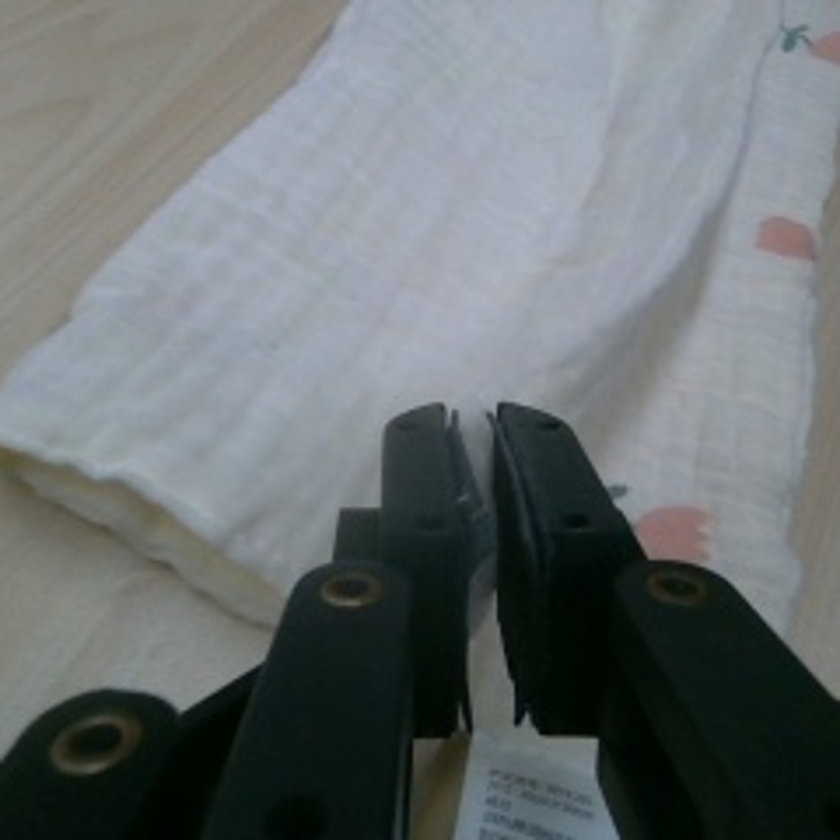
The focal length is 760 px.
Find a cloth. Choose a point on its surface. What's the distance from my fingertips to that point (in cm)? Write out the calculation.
Where the fingertips would meet: at (464, 471), depth ≈ 11.4 cm
Cloth: at (505, 218), depth ≈ 18.2 cm
Ahead = object depth − fingertip depth = 18.2 − 11.4 = 6.8 cm
Right of the fingertips ≈ 1.6 cm
Down from the fingertips ≈ -5.6 cm
Distance = √(ahead² + right² + down²) = √(6.8² + 1.6² + (-5.6)²) = 9.0 cm
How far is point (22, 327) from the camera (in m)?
0.156
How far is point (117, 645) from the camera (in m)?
0.127
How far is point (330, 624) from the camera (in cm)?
6.6
